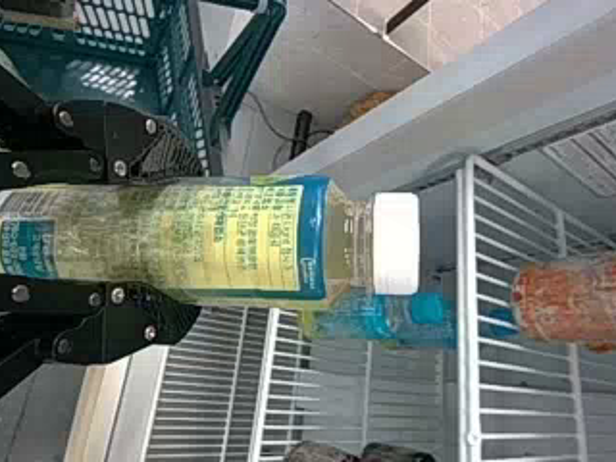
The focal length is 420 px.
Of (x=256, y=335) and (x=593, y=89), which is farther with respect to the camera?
(x=256, y=335)

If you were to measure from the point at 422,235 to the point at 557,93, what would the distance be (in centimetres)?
32.0

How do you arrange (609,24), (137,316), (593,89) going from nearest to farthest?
1. (137,316)
2. (609,24)
3. (593,89)

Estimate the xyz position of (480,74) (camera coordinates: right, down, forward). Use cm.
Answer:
(12.3, -11.2, 28.9)

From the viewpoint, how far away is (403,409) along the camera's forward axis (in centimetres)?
67.6

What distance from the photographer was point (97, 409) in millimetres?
833

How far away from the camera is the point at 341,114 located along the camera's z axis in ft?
4.867

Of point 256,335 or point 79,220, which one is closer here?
point 79,220

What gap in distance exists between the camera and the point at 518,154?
1.181 ft

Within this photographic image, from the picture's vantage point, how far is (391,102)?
1.194ft

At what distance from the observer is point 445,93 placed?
0.313 metres

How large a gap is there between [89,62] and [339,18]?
0.831 m

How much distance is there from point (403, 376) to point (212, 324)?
0.469 metres

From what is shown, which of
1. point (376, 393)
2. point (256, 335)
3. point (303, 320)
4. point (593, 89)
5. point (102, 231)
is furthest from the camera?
point (256, 335)

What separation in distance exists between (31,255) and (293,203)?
11.0 centimetres

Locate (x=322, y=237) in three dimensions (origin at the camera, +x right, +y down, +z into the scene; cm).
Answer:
(0.5, 0.2, 15.2)

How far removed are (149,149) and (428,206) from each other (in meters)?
0.389

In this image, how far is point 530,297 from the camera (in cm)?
32.4

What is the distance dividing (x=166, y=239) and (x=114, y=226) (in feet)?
0.078

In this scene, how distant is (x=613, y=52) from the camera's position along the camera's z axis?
9.64 inches

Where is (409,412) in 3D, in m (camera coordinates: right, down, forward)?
(0.166, 0.299, 0.676)

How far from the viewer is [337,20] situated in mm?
1096

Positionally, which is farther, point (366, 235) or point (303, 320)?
point (303, 320)
